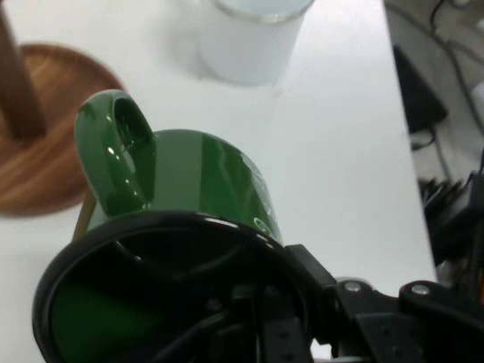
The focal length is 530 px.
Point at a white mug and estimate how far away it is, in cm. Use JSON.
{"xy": [247, 35], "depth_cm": 38.4}
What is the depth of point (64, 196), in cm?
37.1
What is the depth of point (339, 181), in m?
0.41
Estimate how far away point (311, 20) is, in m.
0.48
